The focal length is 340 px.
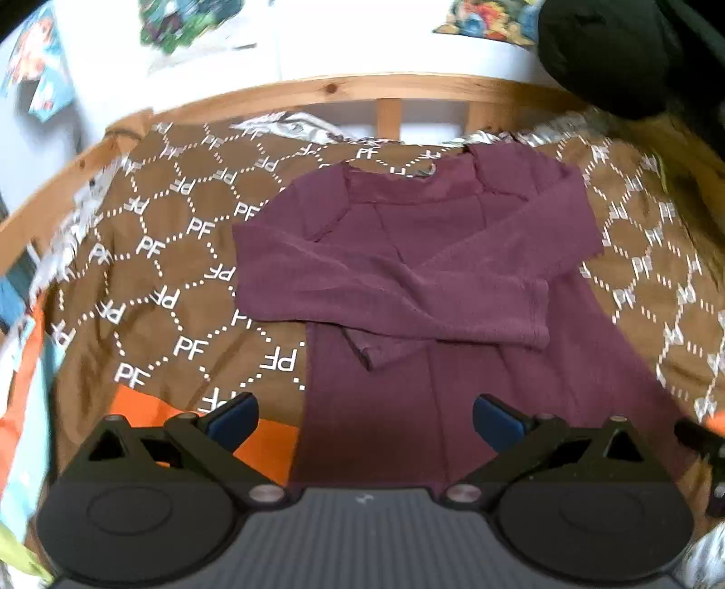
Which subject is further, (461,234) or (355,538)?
(461,234)

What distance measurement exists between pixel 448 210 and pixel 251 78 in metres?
0.486

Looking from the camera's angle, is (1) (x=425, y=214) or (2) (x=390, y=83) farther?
(2) (x=390, y=83)

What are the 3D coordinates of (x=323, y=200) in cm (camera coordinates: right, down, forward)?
(-5.7, -15.6, 43.9)

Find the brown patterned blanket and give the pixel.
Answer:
(172, 253)

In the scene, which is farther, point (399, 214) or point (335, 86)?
point (335, 86)

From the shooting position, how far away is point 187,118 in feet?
1.687

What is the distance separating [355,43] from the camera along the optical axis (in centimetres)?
50.3

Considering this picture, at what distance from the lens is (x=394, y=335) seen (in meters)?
0.333

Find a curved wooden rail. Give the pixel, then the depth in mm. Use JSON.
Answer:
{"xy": [362, 89], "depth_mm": 524}

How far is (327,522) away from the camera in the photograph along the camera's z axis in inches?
2.03

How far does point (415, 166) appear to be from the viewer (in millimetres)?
478

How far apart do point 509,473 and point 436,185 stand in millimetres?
430

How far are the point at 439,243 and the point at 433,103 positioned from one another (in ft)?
1.173

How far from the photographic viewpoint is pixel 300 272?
1.186 feet

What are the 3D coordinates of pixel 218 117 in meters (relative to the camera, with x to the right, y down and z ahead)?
(-0.282, -0.379, 0.524)

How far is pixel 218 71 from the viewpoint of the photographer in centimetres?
50.2

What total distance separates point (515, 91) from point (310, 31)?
42.0 centimetres

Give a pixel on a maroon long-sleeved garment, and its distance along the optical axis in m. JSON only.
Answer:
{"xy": [408, 253], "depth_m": 0.395}

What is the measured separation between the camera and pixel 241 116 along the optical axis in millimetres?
533
